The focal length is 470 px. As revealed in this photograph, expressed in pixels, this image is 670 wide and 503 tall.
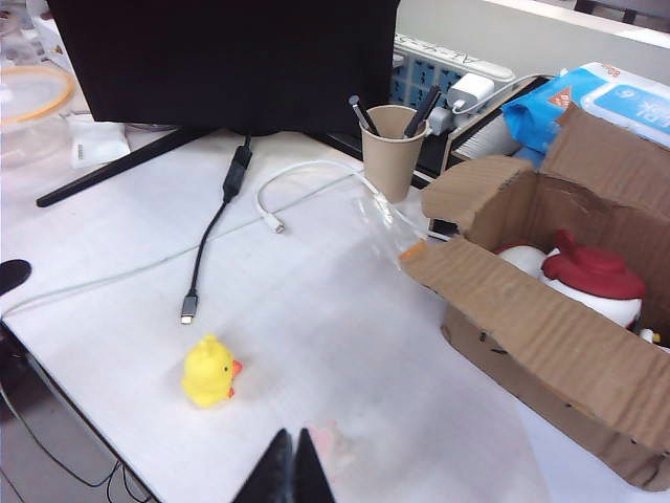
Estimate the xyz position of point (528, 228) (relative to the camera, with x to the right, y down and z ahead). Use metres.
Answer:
(0.166, -0.019, 0.423)

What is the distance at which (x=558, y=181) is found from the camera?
38.1 centimetres

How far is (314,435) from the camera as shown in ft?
1.192

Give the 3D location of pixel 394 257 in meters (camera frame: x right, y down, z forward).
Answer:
(0.056, 0.008, 0.502)

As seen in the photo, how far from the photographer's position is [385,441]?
36.1 centimetres

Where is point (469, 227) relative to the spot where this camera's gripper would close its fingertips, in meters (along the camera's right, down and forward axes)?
(0.102, -0.053, 0.250)

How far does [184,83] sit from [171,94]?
0.026 meters

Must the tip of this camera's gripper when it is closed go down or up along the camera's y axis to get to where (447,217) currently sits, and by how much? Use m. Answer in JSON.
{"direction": "up", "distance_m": 0.061}

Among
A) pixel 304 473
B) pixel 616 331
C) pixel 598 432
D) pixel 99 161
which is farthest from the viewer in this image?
pixel 99 161

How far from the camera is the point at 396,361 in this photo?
0.412 metres

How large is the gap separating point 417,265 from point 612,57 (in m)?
0.392

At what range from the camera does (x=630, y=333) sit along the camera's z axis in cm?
27.2

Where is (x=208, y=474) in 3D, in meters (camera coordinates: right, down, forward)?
(-0.094, 0.160, 0.341)

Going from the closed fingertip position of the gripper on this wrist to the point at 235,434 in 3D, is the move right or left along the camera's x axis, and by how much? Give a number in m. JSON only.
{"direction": "left", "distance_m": 0.071}

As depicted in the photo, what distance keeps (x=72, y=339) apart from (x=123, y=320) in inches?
1.68

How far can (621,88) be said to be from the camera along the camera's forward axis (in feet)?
1.401

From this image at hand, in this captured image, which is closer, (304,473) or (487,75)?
(304,473)

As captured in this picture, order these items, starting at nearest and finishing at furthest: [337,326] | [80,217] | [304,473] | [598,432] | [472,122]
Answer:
1. [304,473]
2. [598,432]
3. [337,326]
4. [472,122]
5. [80,217]

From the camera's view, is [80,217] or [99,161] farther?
[99,161]

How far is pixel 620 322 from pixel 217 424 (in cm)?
29.5

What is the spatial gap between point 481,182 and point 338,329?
178 millimetres

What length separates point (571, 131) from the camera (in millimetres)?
381

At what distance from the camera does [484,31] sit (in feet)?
2.026

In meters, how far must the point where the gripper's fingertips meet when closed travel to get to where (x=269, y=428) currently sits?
0.292

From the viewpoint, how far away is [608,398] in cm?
25.3

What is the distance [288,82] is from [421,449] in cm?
40.7

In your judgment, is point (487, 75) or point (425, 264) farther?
point (487, 75)
